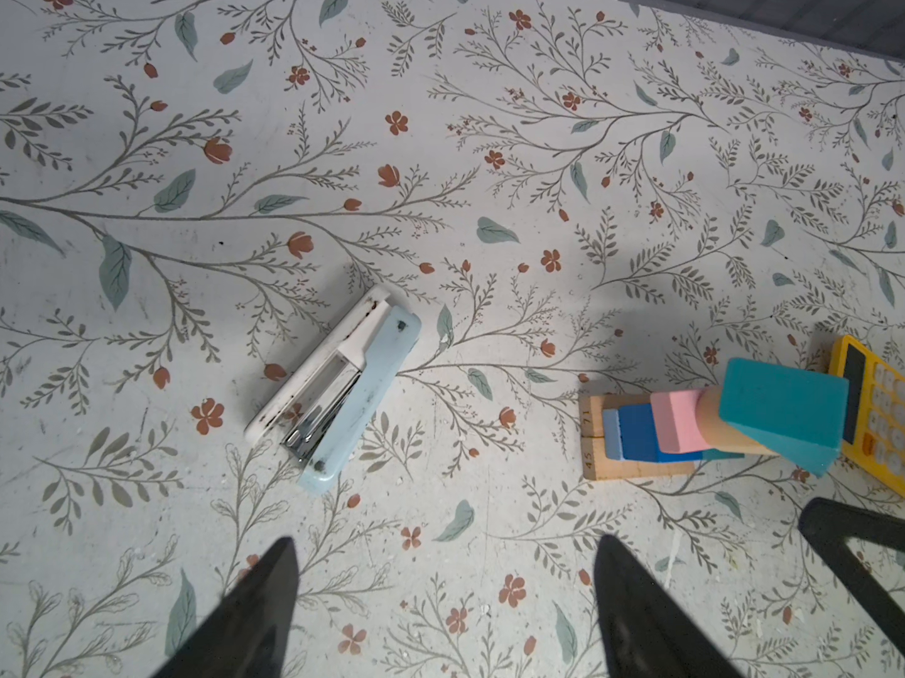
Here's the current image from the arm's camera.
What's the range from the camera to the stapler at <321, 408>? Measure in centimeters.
Roughly 22.0 cm.
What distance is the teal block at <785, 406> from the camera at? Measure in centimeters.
It's about 17.9 cm away.
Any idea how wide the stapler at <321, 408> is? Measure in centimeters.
Somewhere near 4.3 cm.
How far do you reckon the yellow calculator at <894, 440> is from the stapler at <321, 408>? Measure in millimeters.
About 433 mm.
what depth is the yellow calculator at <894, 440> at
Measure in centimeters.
Looks like 33.0 cm.
